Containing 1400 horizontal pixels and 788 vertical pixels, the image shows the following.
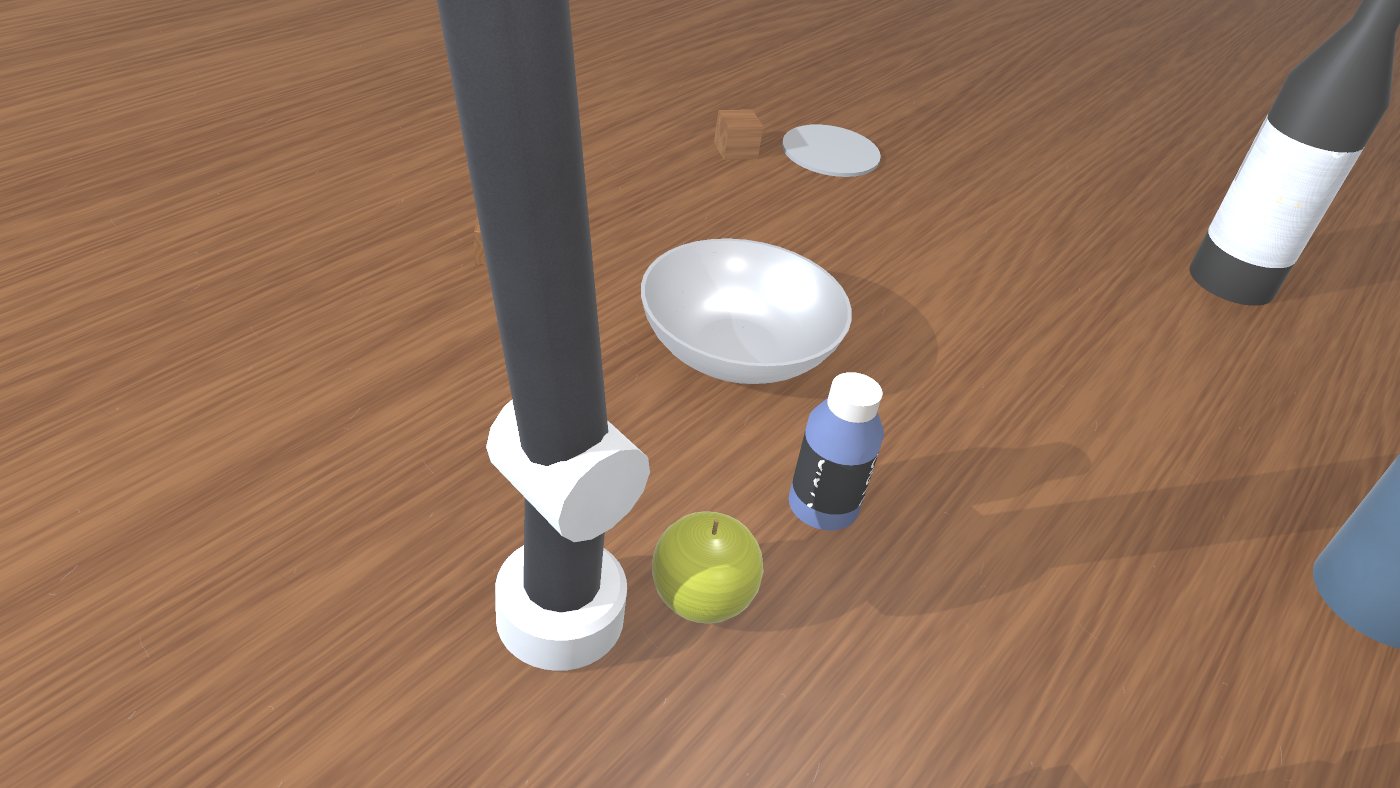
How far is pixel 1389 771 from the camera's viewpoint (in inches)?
22.30

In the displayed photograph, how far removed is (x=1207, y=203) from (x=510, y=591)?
84.9 cm

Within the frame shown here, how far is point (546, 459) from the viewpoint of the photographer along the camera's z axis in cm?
46.2

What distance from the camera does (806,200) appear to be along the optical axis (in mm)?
957

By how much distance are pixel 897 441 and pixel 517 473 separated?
32.9cm

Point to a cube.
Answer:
(738, 134)

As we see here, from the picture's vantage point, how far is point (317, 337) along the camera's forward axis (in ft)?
2.398

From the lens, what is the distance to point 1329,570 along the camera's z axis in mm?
654

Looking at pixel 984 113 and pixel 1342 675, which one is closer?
pixel 1342 675

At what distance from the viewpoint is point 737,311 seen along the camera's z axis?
2.642 feet

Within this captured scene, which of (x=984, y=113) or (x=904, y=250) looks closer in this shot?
(x=904, y=250)

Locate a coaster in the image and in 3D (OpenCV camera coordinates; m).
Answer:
(831, 150), at (0.131, -0.242, 1.028)

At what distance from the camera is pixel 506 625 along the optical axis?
0.541 meters

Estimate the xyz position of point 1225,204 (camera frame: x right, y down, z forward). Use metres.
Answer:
(0.455, -0.164, 0.894)

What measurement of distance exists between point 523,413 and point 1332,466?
625 mm

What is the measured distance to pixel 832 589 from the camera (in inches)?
24.23

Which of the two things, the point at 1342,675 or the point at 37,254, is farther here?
the point at 37,254

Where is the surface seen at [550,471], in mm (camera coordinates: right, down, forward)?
(-67, 35, 464)

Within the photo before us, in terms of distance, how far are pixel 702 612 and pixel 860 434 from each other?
14.0cm
